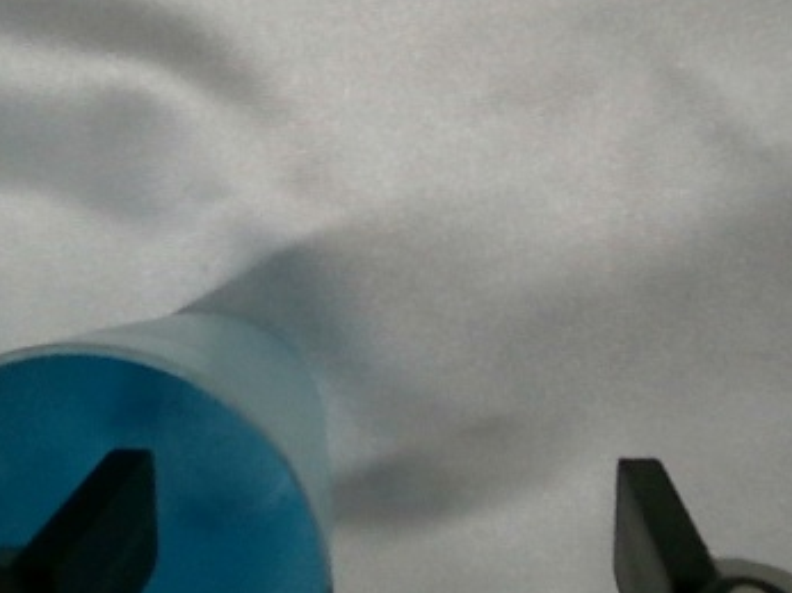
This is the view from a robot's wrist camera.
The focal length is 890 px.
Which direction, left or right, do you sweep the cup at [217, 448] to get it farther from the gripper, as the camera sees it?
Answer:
left
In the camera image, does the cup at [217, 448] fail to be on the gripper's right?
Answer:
yes
